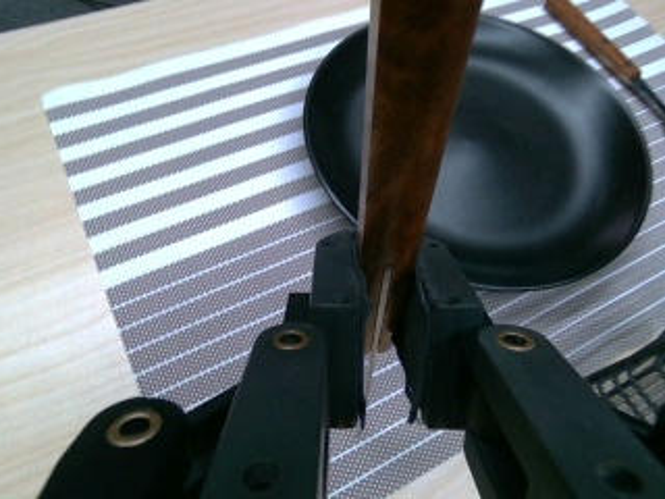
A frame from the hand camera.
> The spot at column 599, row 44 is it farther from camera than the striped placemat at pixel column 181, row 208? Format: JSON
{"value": true}
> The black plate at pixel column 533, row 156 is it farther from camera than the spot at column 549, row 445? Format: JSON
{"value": true}
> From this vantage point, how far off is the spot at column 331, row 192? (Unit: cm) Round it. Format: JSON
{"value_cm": 24}
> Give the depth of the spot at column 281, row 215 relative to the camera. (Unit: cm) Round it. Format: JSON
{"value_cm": 26}
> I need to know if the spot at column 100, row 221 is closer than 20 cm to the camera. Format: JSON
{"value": false}
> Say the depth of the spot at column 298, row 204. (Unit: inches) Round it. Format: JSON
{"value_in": 11}
